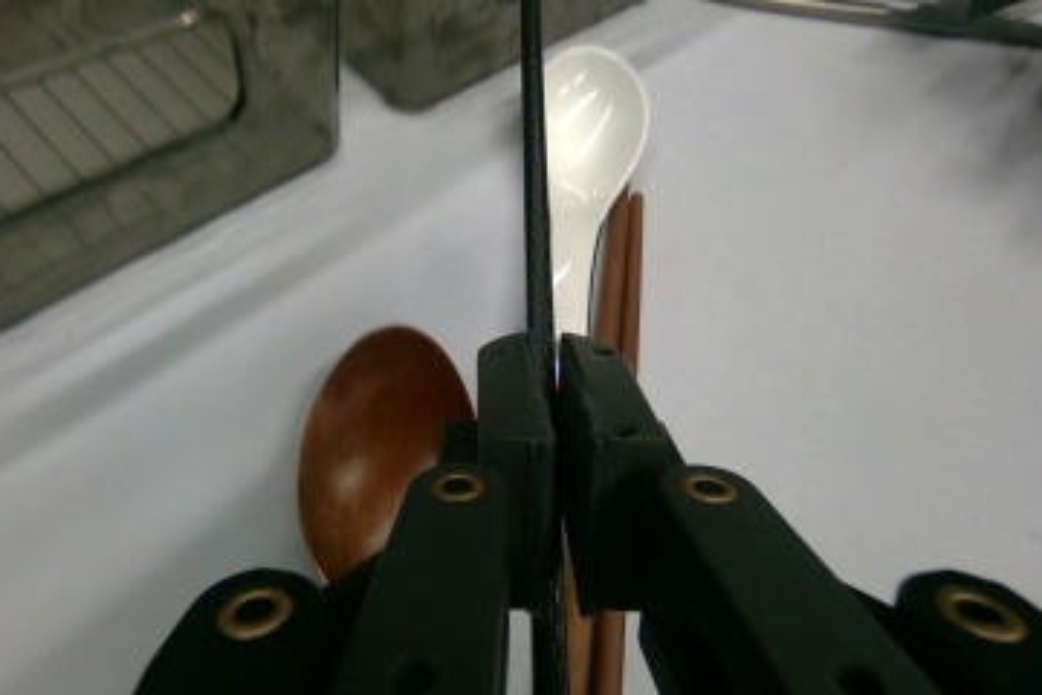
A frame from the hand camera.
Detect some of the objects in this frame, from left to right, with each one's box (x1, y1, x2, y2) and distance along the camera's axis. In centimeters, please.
- brown wooden spoon: [298, 327, 475, 582]; 14.7 cm
- white spoon: [544, 46, 648, 339]; 21.4 cm

